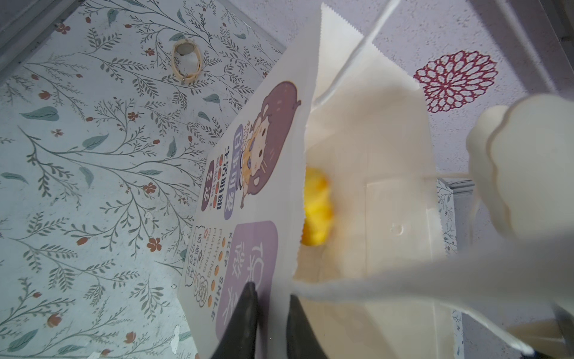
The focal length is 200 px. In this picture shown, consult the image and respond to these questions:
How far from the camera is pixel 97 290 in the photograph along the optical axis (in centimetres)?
24.8

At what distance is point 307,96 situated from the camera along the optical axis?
10.7cm

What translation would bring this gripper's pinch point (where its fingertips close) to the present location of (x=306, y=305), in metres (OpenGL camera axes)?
(0.037, -0.067, -0.104)

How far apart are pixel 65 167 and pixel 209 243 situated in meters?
0.220

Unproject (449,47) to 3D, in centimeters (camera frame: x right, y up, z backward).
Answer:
(38.1, 25.7, -42.5)

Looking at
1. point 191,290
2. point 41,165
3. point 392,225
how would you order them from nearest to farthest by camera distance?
point 392,225 < point 191,290 < point 41,165

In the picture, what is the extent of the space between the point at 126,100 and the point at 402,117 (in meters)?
0.363

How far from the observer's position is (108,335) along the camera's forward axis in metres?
0.244

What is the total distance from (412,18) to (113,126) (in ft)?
1.875

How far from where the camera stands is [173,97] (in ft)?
1.116

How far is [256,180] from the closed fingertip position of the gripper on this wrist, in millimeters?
67

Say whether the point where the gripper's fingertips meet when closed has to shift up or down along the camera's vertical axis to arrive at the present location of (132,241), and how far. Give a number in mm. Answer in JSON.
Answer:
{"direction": "down", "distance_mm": 31}

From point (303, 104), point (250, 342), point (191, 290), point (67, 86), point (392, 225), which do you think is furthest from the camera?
point (67, 86)

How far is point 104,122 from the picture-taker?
0.942ft

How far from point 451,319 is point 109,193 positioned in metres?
0.363

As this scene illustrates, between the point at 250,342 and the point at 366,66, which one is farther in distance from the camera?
the point at 366,66

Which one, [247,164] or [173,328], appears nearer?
[247,164]

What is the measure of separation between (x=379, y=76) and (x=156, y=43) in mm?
368

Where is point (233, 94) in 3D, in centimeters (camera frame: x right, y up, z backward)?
(-7.2, 15.3, -39.7)

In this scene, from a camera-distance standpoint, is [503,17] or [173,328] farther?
[503,17]

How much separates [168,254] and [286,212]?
0.863 ft

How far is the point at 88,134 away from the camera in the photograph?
27.6 cm

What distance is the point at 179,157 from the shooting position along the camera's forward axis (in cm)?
32.5

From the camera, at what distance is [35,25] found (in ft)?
0.955

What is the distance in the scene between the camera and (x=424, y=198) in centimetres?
14.6

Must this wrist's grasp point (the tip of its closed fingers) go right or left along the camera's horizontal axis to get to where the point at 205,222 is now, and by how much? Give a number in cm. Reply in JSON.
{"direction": "left", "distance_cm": 7.8}

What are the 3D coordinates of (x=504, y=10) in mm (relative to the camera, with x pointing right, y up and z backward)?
(414, 274, -355)
